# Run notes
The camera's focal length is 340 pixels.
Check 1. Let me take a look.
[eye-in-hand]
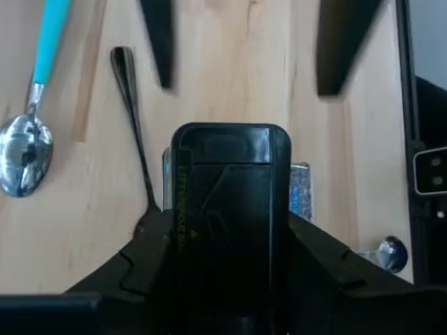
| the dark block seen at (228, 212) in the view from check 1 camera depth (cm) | 8.4 |
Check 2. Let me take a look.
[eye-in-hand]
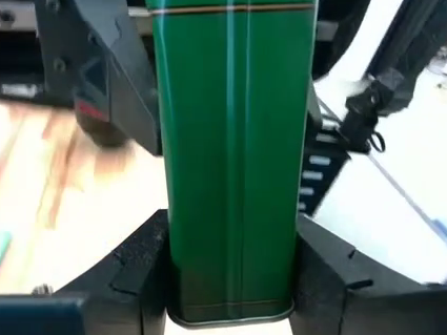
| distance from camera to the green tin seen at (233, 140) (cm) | 7.3 |
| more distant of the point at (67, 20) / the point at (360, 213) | point at (360, 213) |
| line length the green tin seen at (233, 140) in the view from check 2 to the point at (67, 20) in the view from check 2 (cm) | 9.0 |
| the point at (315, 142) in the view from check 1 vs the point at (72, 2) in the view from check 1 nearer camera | point at (72, 2) in the view from check 1 |
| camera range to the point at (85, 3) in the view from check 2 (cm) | 10.7 |
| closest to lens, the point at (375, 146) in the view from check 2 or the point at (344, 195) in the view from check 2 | point at (375, 146) in the view from check 2 |
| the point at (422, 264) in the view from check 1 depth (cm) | 35.4 |
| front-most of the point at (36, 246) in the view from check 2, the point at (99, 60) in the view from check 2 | point at (99, 60) in the view from check 2 |
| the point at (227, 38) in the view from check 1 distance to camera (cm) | 31.8 |
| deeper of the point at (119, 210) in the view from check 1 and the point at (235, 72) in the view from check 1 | point at (235, 72) in the view from check 1 |
